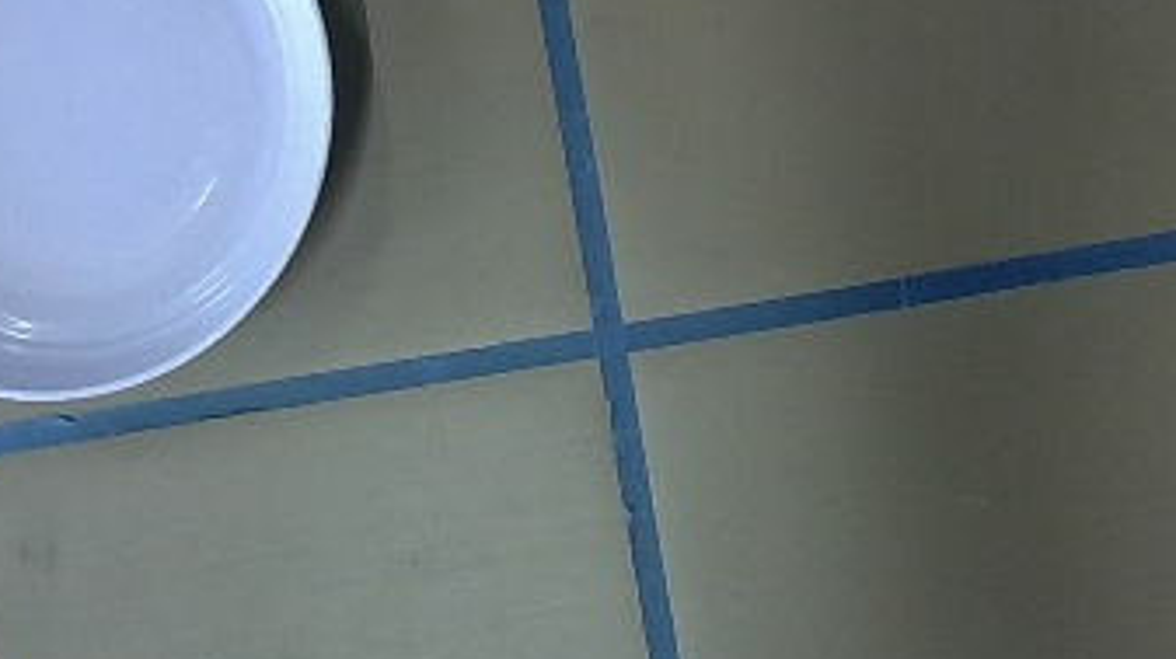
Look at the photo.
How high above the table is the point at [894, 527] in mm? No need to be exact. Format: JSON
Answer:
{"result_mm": 0}
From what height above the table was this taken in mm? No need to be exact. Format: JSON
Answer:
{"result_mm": 531}
